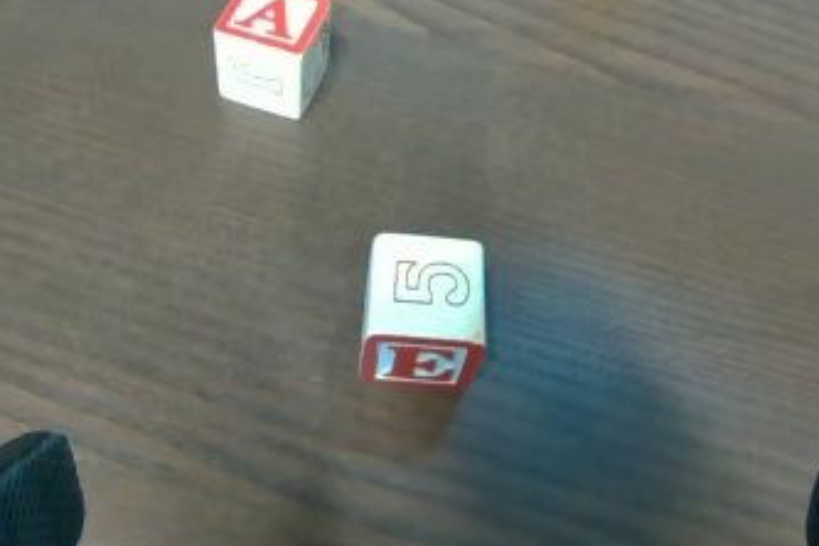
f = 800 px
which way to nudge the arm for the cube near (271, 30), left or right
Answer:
left
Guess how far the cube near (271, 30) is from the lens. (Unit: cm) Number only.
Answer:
25.1
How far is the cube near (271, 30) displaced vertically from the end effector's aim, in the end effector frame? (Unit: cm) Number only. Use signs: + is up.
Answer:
+0.8
